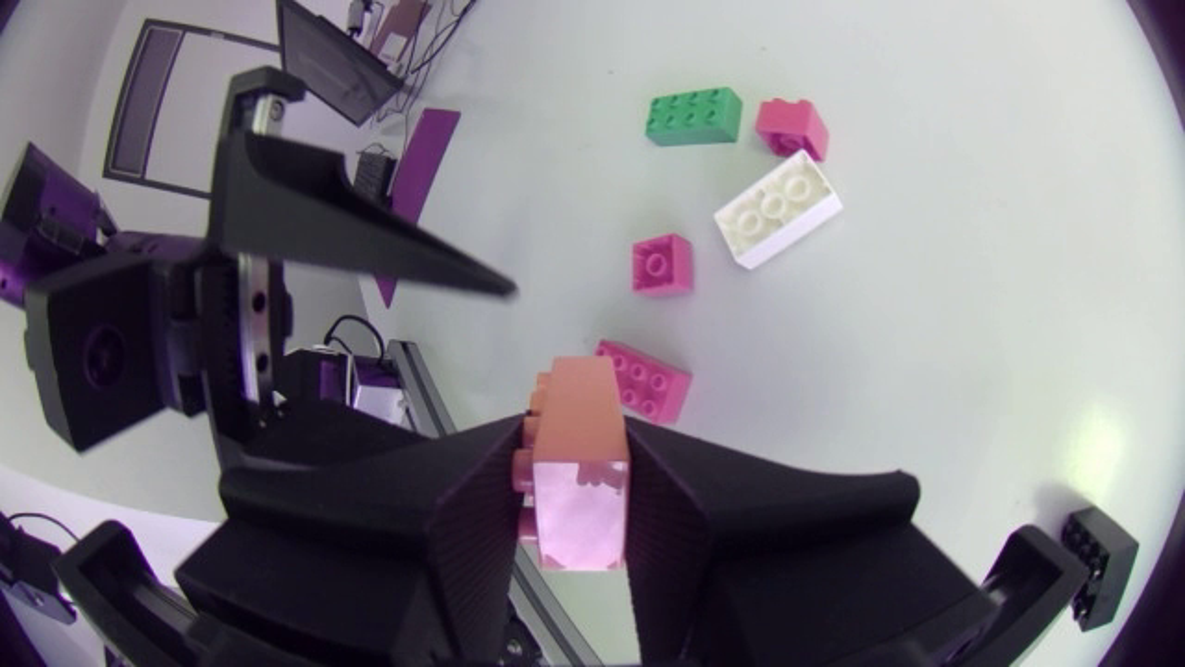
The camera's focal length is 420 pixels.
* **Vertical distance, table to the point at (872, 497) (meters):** 0.151
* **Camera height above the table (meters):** 0.212
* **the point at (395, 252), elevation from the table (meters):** 0.186
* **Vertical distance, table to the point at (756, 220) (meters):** 0.019
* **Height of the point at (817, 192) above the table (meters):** 0.021
